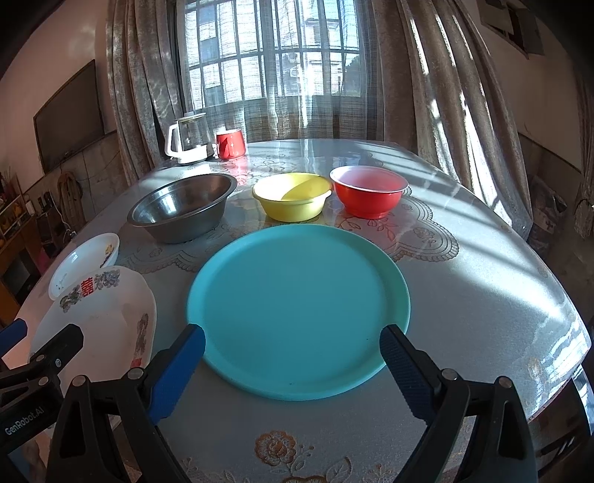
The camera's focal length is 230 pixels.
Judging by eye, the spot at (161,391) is six centimetres from the camera.
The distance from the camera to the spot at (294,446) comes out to eleven centimetres.
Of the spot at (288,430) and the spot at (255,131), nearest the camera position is the spot at (288,430).
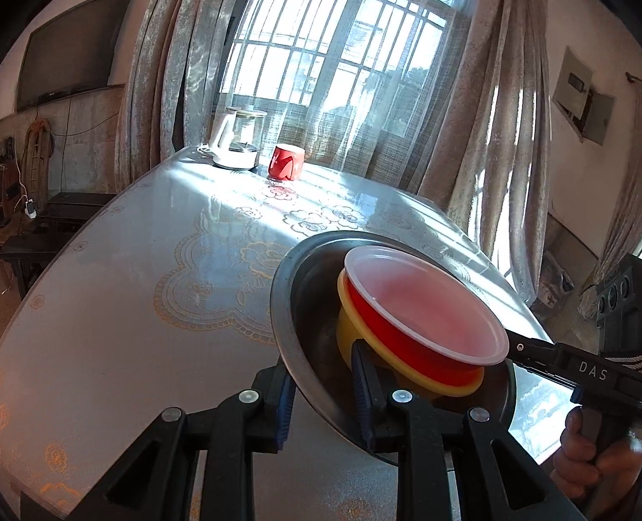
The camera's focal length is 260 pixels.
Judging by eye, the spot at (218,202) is forty-seven centimetres from the camera.
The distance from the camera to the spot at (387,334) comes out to ten centimetres.
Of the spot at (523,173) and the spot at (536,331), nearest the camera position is the spot at (536,331).
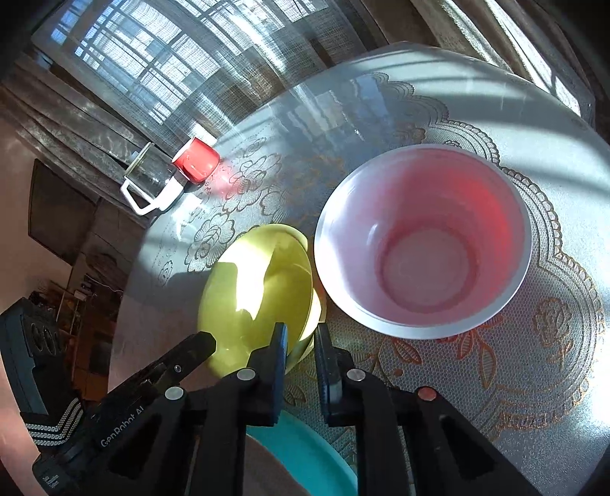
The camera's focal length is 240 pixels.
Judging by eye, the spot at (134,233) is one hundred twenty-eight centimetres from the camera.
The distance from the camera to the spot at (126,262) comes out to one hundred forty-seven centimetres.
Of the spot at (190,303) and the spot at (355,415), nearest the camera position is the spot at (355,415).
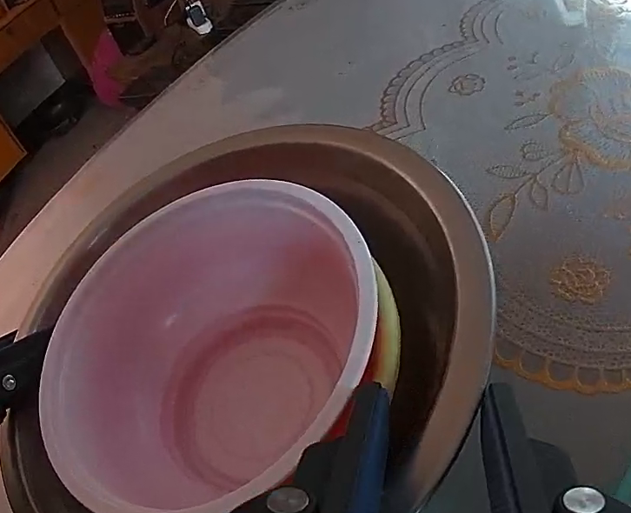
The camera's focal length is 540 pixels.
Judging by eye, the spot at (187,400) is eighteen centimetres from the camera.
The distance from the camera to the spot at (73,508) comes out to fourteen centimetres.
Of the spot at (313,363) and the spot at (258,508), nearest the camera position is the spot at (258,508).
